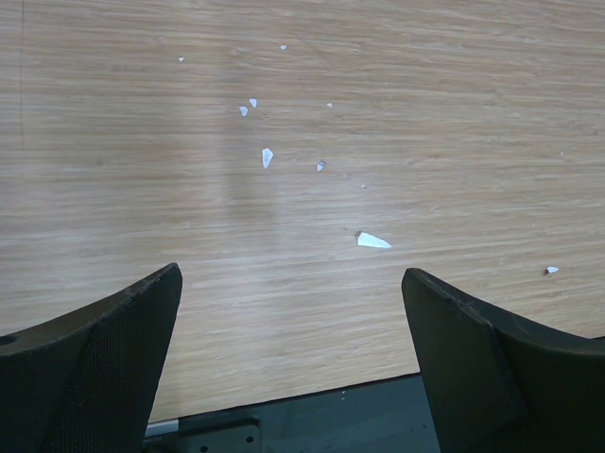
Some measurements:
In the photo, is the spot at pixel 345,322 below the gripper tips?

yes

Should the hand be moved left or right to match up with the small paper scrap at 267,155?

left

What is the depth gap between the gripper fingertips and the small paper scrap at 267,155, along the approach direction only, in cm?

~16.4cm

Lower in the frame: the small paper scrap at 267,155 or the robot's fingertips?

the robot's fingertips

